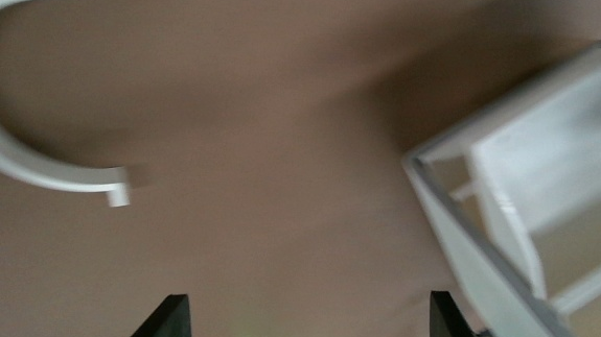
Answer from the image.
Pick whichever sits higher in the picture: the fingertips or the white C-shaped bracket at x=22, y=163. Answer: the white C-shaped bracket at x=22, y=163
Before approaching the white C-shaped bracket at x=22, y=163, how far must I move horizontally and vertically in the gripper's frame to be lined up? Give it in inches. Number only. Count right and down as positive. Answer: -8.9, -1.5
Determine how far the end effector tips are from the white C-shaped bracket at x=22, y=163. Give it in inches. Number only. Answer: 10.5
